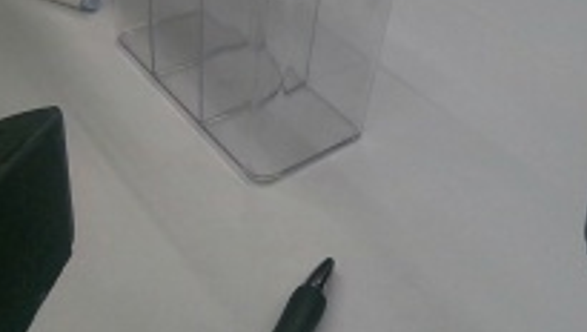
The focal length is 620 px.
Prompt: distance from camera to pixel (104, 21), in millimetres? Spell it out.
Response: three hundred twenty-two millimetres

Prompt: Out of the container at (262, 38) and pixel (519, 50), which one is the farther away?
Response: pixel (519, 50)

Prompt: More than 400 millimetres between the camera and pixel (582, 113)?
Response: no

Prompt: How far do you reckon the container at (262, 38) is from pixel (582, 113), in millimetres? Spell it out.
Response: one hundred eighty-three millimetres

Prompt: Estimate the distance from the camera to pixel (221, 115). Measure in millimetres. Spell it out.
Response: two hundred forty-four millimetres

